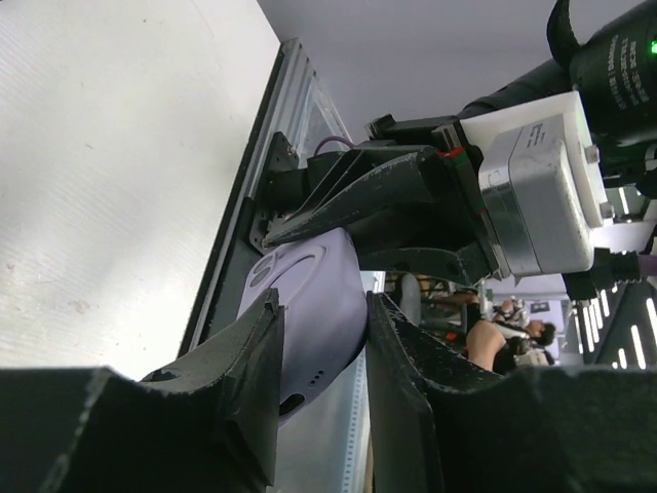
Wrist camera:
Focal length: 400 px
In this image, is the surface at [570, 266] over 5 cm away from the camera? Yes
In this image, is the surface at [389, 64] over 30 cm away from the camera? Yes
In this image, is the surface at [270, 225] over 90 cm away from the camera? No
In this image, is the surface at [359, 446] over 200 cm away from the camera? No
